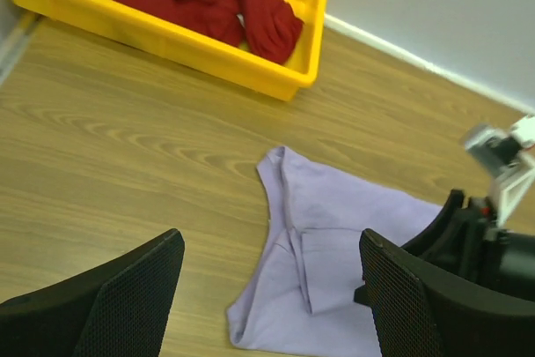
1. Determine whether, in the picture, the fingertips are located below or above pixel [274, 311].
above
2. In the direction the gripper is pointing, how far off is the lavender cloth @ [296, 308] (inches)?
2.3
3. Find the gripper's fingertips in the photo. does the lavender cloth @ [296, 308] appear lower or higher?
lower
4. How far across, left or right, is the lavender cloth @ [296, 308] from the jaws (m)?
right 0.019
